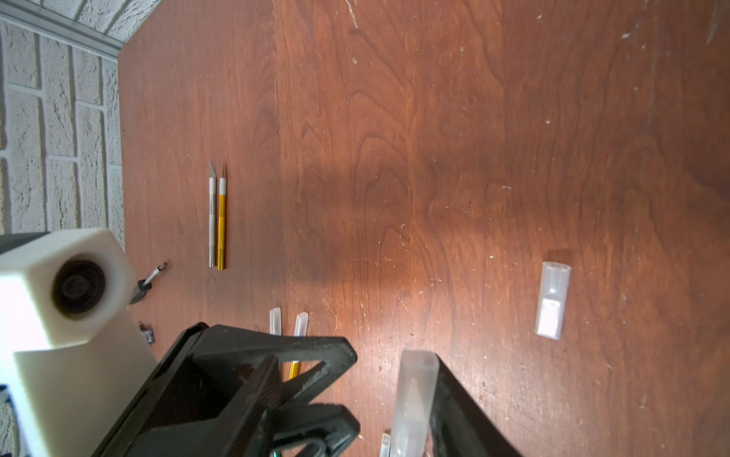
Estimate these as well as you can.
[request] Sorting objects by depth in ascending order, with depth measured from the camera, which comes first, the carving knives at pixel [221, 226] or the protective caps at pixel [551, 300]?
[reply] the protective caps
[request] From the camera's view, to catch the carving knives at pixel [221, 226] before it topples sideways into the protective caps at pixel [551, 300], put the support on its left or right side?
[reply] right
[request] Suppose the frame gets spun around a half turn. Would the carving knives at pixel [221, 226] then be to the right or left of the protective caps at pixel [551, 300]?
[reply] right
[request] If the two objects were slid sideways until they lined up along the camera's line of sight, which would be blocked from view, the protective caps at pixel [551, 300] or the carving knives at pixel [221, 226]?
[reply] the carving knives
